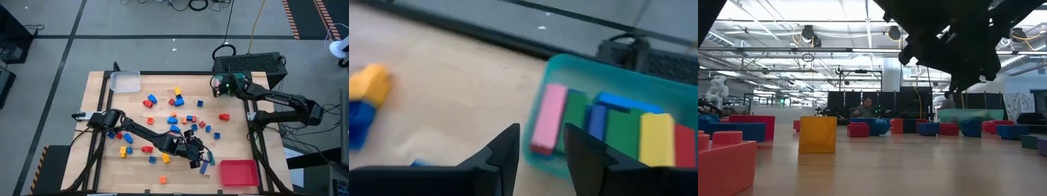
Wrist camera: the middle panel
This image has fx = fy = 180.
**Is the teal tray @ 671,93 left or right of the gripper, and by how much?
a. 6.1 inches right
b. 6.1 inches left**
a

**how much further forward from the fingertips to the teal tray @ 671,93
a. 6.8 inches
b. 3.6 inches**
b

